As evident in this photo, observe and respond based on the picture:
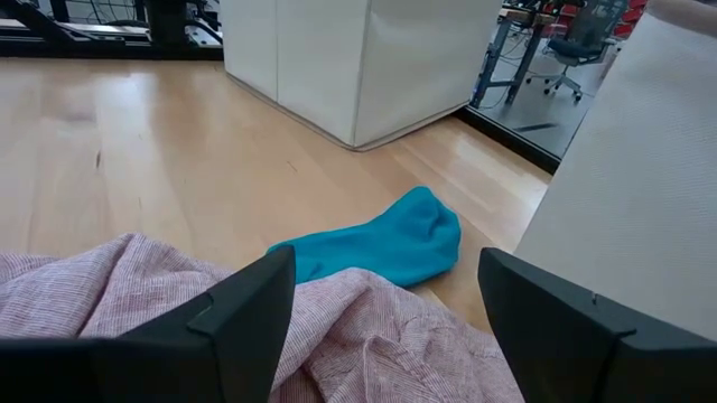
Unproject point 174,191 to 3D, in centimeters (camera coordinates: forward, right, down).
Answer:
(32.2, -16.6, -0.9)

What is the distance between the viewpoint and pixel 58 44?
512mm

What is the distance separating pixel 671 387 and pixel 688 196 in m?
0.196

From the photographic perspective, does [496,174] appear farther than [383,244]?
Yes

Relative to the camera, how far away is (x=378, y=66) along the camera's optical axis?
0.400 metres

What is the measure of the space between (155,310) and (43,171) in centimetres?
25.8

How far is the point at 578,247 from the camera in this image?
0.843ft

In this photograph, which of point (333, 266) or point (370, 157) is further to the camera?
point (370, 157)

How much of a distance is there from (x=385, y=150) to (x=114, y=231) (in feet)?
0.981

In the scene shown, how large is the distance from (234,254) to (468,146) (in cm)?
36.4

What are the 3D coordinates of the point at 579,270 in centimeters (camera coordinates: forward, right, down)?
(26.1, 15.8, 4.9)

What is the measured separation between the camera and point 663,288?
0.215 metres

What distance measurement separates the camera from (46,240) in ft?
0.841

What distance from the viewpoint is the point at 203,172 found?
0.353 m

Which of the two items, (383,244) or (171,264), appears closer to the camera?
(171,264)

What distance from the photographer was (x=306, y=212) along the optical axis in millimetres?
330

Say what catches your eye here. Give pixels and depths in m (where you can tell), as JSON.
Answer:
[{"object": "pink garment", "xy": [168, 302]}, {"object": "sock", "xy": [375, 249], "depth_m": 0.293}]

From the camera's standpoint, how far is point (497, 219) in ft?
1.231
